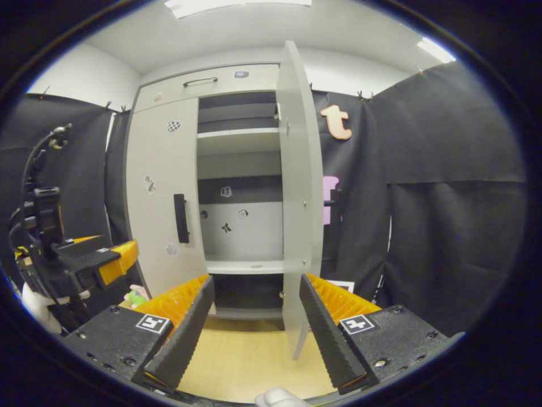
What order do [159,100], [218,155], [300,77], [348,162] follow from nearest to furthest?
[300,77]
[159,100]
[218,155]
[348,162]

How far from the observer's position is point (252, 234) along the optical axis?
859mm

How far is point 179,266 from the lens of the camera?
471 mm

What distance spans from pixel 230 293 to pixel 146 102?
939 millimetres

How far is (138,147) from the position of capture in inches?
16.82

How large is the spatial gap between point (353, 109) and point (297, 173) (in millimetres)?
1135

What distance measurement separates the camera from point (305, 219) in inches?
9.80

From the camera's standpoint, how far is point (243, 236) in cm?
85.9

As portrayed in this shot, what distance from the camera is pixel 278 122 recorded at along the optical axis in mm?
480

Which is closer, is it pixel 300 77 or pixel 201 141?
pixel 300 77

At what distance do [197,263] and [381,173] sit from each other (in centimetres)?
115.8

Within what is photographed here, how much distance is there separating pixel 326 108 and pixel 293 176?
100.7 centimetres

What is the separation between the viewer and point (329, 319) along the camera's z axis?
77mm

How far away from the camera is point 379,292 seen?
1084 millimetres

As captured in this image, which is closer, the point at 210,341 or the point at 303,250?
the point at 303,250

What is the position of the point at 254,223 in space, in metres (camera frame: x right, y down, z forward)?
(-0.076, 0.105, 0.854)

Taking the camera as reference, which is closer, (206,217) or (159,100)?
(159,100)

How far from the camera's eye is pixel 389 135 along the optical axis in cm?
91.6

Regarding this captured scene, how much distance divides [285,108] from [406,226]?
1.047 m

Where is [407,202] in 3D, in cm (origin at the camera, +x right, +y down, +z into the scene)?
(82.4, -1.6, 86.6)

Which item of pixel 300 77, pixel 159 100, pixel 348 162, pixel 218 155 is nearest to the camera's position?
pixel 300 77

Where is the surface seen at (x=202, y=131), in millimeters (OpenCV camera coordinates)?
(-318, -392, 756)

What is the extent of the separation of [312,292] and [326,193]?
3.140ft
